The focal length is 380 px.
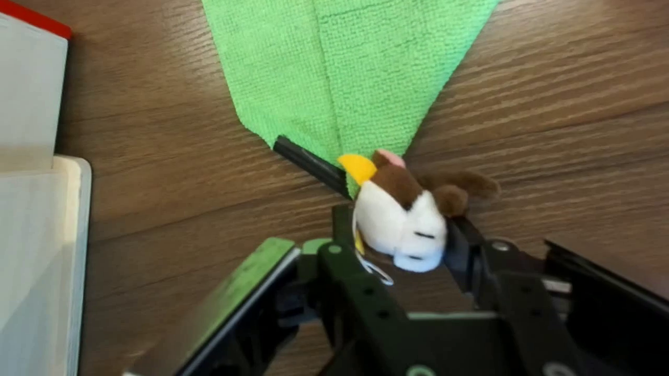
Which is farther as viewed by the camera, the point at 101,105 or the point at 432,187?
the point at 101,105

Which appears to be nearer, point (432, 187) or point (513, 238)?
point (432, 187)

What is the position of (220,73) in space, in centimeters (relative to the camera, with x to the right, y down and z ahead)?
(-6.1, -6.1, 20.2)

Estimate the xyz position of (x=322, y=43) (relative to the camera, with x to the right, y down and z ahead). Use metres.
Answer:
(-0.006, -0.073, 0.190)

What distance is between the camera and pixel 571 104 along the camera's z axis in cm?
18.0

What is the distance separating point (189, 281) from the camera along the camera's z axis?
221 millimetres

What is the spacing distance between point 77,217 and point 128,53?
0.313 ft

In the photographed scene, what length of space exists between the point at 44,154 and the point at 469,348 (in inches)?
8.89

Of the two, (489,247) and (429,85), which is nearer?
(489,247)

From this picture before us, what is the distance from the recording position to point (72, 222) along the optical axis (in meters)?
0.214

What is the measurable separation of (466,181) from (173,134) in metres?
0.155

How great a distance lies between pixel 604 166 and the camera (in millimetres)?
182

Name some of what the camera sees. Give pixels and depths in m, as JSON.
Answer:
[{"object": "brown bear", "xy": [405, 206], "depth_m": 0.159}, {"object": "table", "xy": [157, 208], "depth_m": 0.217}, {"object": "brown limb", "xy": [473, 185], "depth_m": 0.175}, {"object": "wooden box", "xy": [42, 250], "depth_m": 0.201}, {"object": "green cloth", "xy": [339, 78], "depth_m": 0.191}]

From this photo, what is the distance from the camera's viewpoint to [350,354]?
83mm

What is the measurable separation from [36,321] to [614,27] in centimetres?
32.0

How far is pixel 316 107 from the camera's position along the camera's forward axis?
195 millimetres

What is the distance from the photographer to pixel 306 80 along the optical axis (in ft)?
0.641

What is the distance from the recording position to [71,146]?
220mm
